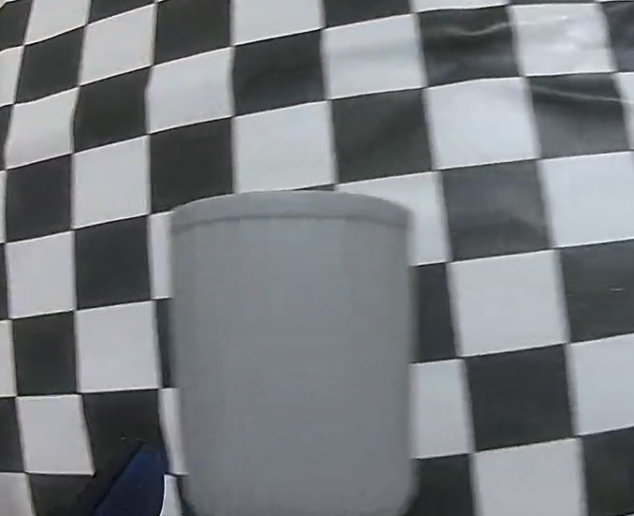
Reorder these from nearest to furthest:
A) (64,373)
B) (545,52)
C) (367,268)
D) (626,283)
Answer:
(367,268), (626,283), (545,52), (64,373)

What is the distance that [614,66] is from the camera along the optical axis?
0.222 m

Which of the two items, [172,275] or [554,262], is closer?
[172,275]

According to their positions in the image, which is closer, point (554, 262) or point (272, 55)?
point (554, 262)

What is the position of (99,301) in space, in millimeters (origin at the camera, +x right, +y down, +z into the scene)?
(-100, 19, 252)

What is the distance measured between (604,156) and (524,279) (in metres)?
0.064

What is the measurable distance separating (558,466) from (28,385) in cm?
24.4

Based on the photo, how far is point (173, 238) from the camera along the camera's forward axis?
0.177 m

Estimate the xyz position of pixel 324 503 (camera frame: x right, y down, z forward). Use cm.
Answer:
(0.1, 6.9, 15.4)

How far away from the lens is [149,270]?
249mm

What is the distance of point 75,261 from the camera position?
10.14 inches

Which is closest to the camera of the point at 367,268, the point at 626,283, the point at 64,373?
the point at 367,268

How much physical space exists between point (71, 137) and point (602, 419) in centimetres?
27.6

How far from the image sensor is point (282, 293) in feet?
0.513

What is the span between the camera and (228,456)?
15.9cm

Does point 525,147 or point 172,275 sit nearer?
point 172,275

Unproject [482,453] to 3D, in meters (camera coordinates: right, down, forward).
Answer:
(0.064, 0.077, 0.211)

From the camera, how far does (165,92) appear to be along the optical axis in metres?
0.261

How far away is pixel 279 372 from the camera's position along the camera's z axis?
156mm

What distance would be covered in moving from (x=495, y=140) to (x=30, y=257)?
225 millimetres

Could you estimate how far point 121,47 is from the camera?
0.271 meters

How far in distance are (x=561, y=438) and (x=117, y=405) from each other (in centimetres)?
19.0
